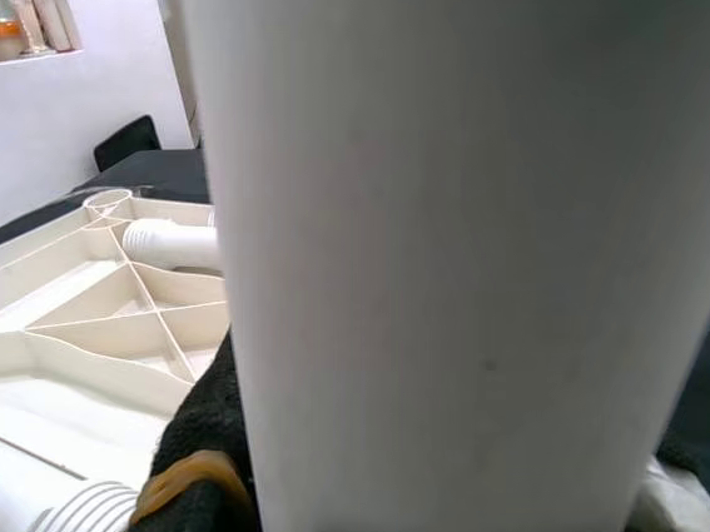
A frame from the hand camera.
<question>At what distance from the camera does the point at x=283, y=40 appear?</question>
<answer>about 4.2 cm</answer>
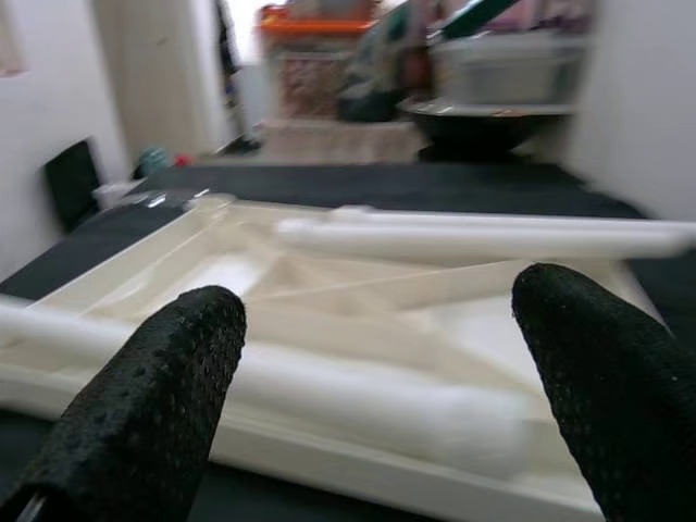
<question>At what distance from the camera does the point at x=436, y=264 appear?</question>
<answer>about 40.9 cm</answer>
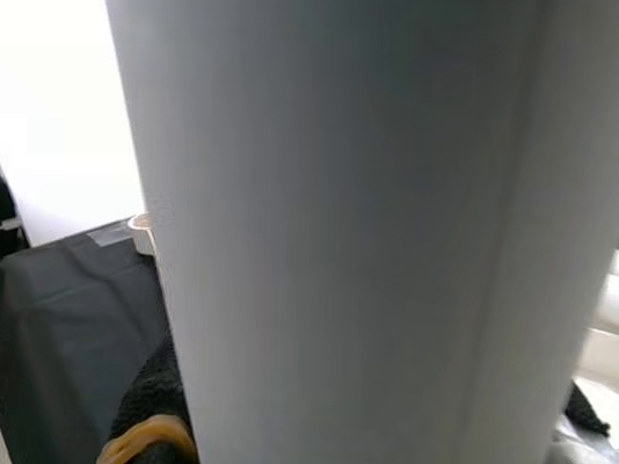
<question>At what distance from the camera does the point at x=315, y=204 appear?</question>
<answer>about 4.3 cm</answer>
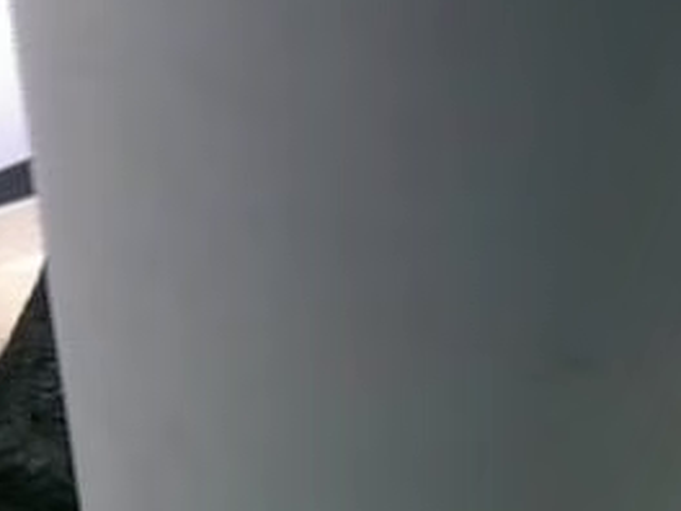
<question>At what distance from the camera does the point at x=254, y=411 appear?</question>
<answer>about 5.5 cm</answer>
